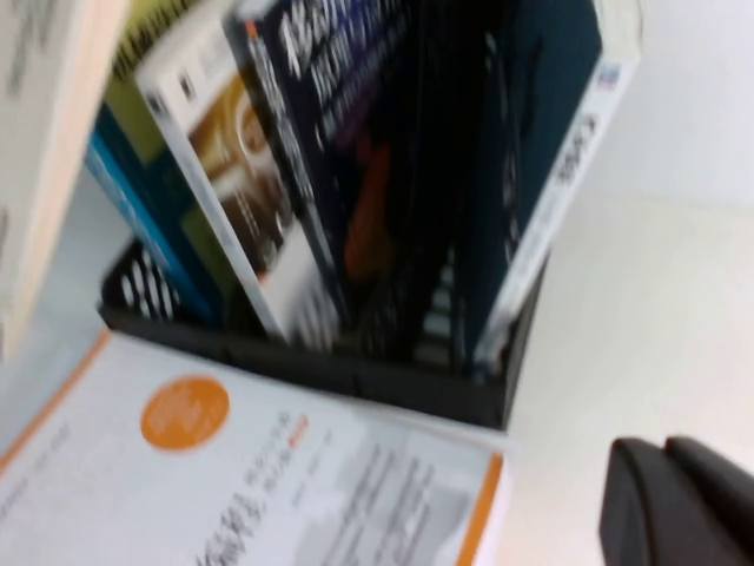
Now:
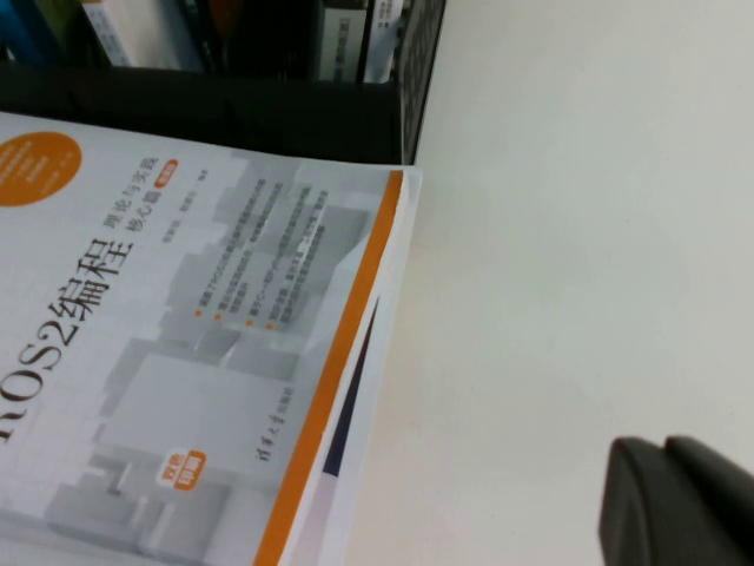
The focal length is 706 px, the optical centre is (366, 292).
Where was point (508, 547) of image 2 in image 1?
out of view
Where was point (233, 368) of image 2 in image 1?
out of view
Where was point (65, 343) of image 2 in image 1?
out of view
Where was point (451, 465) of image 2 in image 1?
out of view
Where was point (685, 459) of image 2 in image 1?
on the gripper
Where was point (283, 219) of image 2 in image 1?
[393, 494]
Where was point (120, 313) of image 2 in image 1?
out of view
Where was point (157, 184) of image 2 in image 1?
[290, 442]
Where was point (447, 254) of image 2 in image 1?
[537, 507]
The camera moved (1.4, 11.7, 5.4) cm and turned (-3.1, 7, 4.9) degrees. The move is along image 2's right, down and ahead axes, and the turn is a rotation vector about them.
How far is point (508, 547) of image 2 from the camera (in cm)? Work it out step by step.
Match in image 1: out of view, so can't triangulate
Depth by eye ≈ 28.5 cm
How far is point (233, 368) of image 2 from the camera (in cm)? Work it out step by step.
Match in image 1: out of view, so can't triangulate
Depth by eye ≈ 27.1 cm
